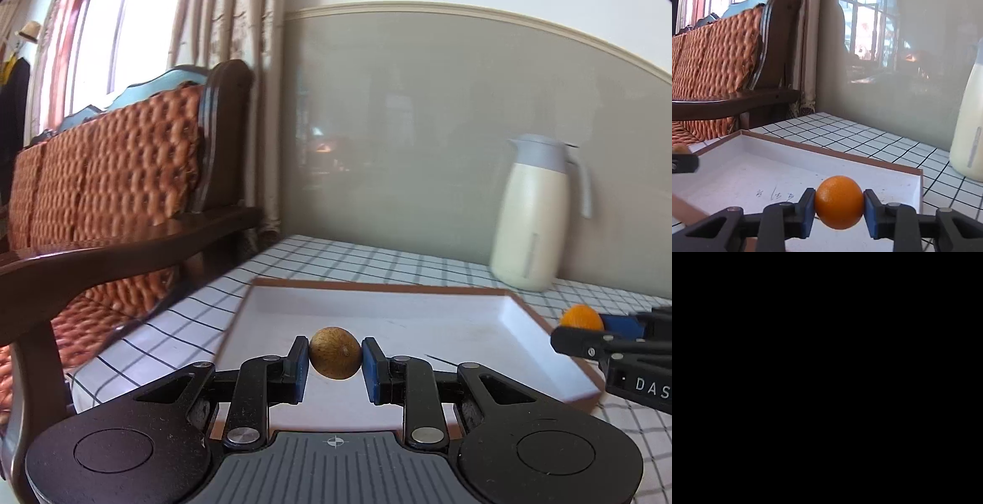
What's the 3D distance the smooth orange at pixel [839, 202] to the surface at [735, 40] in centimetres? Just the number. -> 81.6
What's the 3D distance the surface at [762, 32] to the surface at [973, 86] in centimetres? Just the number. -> 61.5
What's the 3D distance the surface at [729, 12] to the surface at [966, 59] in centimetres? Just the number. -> 97.8
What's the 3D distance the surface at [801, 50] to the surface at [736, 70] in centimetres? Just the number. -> 22.9
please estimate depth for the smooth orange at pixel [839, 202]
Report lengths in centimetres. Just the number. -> 12.1
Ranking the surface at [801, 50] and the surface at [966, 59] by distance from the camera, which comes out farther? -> surface at [801, 50]
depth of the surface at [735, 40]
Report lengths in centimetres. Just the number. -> 77.7
